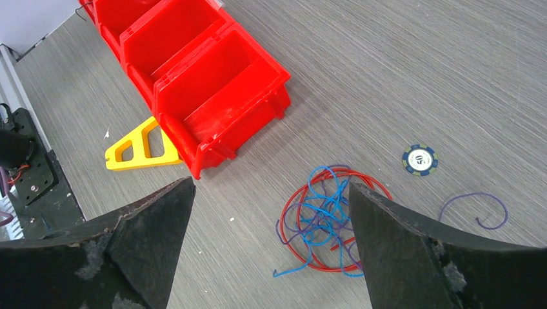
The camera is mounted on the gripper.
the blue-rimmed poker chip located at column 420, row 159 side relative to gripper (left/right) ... Right.
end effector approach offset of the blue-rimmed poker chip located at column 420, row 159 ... 132 mm.
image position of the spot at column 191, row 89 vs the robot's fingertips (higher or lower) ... Higher.
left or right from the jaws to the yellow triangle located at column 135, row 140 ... Left.
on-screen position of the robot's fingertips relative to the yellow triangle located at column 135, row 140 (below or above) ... Below.
